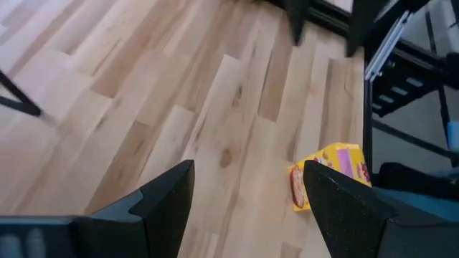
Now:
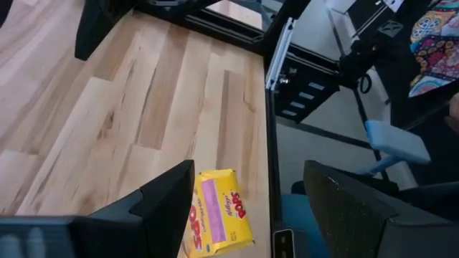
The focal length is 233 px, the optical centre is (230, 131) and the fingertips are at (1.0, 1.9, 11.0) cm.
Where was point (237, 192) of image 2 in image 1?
[365, 163]
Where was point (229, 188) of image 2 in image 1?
[359, 159]
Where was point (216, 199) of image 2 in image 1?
[349, 164]
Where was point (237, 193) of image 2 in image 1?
[365, 164]
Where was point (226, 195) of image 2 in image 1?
[357, 163]
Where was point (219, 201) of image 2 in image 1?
[352, 166]
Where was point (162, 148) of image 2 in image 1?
[277, 122]
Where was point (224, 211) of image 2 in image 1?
[355, 174]
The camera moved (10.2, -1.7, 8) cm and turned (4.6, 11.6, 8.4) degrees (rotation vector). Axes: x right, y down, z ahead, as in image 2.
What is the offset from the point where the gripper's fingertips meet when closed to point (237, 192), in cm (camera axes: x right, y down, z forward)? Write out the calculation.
In image 1: (365, 163)
Lens distortion: small
Corrected for the turn = (365, 163) rotated by (-4.6, -11.6, -8.4) degrees = (313, 163)
Shift in x = 313 − 237 = 76 px
Pixels from centre = 313 − 230 = 83 px
Depth = (focal length × move right − pixels from centre × move ahead) / shift = (233 × 10.2 − 83 × 8) / 76 = (2376.6 − 664) / 76 = 1712.6 / 76 = 22.5 cm
Right of the camera = (x − centre x) × depth / focal length = (237 − 230) × 22.5 / 233 = 0.7 cm
Down from the camera = (y − centre y) × depth / focal length = (192 − 131) × 22.5 / 233 = 5.9 cm
From the fingertips = (right, down, depth) − fingertips = (0.7, 5.9, 22.5) − (1.0, 1.9, 11.0) = (-0.3, 4.0, 11.5) cm
Would the fingertips close on that exact spot? no
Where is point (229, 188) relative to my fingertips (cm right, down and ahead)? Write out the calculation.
In image 1: (359, 159)
Lens distortion: small
Corrected for the turn = (359, 159) rotated by (-4.6, -11.6, -8.4) degrees = (308, 160)
Shift in x = 308 − 229 = 79 px
Pixels from centre = 308 − 230 = 78 px
Depth = (focal length × move right − pixels from centre × move ahead) / shift = (233 × 10.2 − 78 × 8) / 79 = (2376.6 − 624) / 79 = 1752.6 / 79 = 22.2 cm
Right of the camera = (x − centre x) × depth / focal length = (229 − 230) × 22.2 / 233 = -0.1 cm
Down from the camera = (y − centre y) × depth / focal length = (188 − 131) × 22.2 / 233 = 5.4 cm
From the fingertips = (right, down, depth) − fingertips = (-0.1, 5.4, 22.2) − (1.0, 1.9, 11.0) = (-1.1, 3.5, 11.2) cm
Would the fingertips close on that exact spot? no
